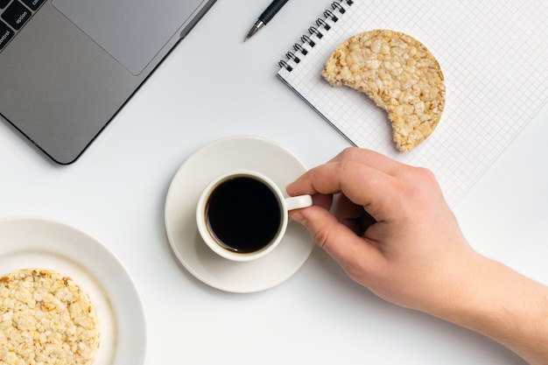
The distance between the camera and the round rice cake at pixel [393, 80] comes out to 68cm.
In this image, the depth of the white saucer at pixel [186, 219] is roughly 67cm.
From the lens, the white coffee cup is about 65cm away.
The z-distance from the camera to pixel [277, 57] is 69cm.
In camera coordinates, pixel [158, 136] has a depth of 68cm.
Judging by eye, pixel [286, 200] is 63cm from the camera.
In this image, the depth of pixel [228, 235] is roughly 66cm.
